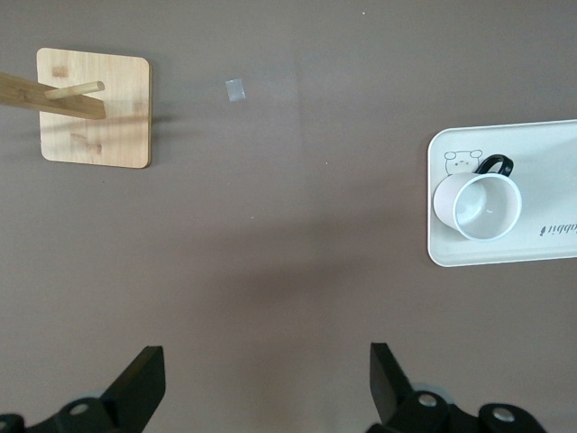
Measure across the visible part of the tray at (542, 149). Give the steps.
Physical size ≈ 22.2 cm
Opposite edges: (498, 126), (507, 262)
Apparent size = sqrt((507 - 498)^2 + (262 - 126)^2) = 136 px
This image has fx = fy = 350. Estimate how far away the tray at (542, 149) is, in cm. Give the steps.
Distance = focal length * physical size / apparent size = 350 * 22.2 / 136 = 57.1 cm
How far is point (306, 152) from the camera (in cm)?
53.9
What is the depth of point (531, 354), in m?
0.609
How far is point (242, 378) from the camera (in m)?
0.611
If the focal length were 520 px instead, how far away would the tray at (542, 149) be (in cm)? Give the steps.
Distance = focal length * physical size / apparent size = 520 * 22.2 / 136 = 84.9 cm
